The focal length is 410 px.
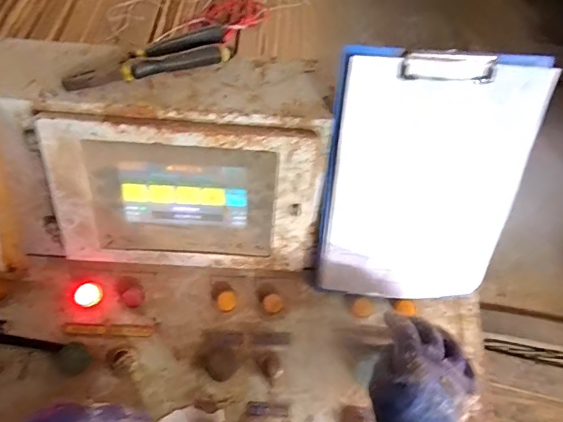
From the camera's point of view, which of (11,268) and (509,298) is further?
(509,298)

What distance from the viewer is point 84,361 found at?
1.633 ft

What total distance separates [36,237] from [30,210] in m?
0.04

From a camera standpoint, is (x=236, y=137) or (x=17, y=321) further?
(x=17, y=321)

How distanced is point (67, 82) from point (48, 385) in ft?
1.18

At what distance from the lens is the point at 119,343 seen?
53.2 cm

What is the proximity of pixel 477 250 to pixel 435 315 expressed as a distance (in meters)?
0.11

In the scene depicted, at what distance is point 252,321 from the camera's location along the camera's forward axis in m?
0.55

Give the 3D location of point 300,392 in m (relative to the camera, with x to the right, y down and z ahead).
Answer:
(0.023, 0.229, 0.521)

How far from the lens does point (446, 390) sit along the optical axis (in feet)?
1.31

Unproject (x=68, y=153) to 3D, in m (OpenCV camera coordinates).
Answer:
(-0.243, -0.065, 0.471)

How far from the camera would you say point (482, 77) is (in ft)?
1.43

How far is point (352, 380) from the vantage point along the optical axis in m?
0.52

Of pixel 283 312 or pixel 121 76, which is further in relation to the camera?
pixel 283 312

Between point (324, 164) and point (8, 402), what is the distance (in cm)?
47.9

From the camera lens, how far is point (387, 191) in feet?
1.65

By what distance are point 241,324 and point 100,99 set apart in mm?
325

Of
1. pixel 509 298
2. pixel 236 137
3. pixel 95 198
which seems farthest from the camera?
pixel 509 298

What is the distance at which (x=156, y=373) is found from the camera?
52.0 centimetres

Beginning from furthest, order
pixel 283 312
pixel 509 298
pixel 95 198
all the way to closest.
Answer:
pixel 509 298 → pixel 283 312 → pixel 95 198

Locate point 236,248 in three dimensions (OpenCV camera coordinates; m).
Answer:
(-0.059, 0.050, 0.542)

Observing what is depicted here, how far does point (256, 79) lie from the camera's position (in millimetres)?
493

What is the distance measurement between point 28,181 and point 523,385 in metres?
1.53
